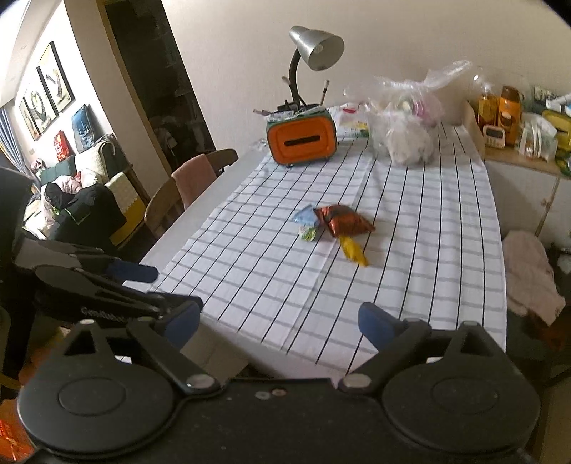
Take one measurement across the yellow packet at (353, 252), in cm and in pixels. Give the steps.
Physical size ≈ 5.8 cm
Opposite edges: (344, 236), (360, 264)
Size in the image = √((360 - 344)² + (264 - 236)²) = 32 px
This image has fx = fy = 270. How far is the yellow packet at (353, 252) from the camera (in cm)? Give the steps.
Depth = focal length × physical size / size in the image = 270 × 5.8 / 32 = 48.9 cm
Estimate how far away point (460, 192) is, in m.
0.52
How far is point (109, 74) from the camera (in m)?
1.48
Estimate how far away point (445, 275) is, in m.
0.39
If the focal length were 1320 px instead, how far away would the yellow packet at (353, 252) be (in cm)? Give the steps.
Depth = focal length × physical size / size in the image = 1320 × 5.8 / 32 = 239.2 cm
